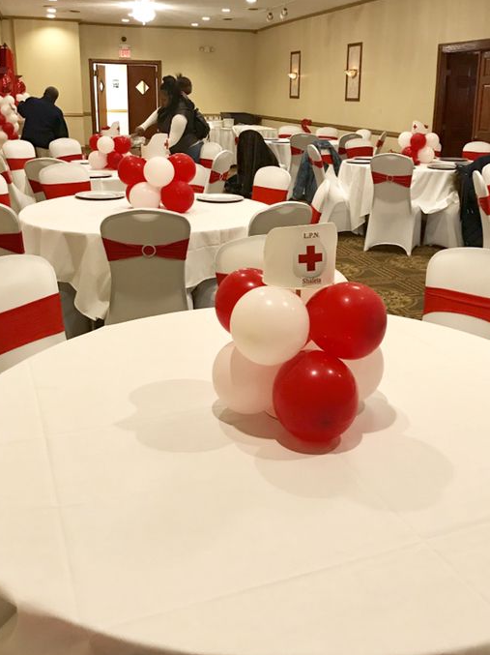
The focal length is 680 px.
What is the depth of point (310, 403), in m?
1.372
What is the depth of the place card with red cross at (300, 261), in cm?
146.0
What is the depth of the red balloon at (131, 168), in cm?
396.9
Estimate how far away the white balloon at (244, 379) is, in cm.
147.6
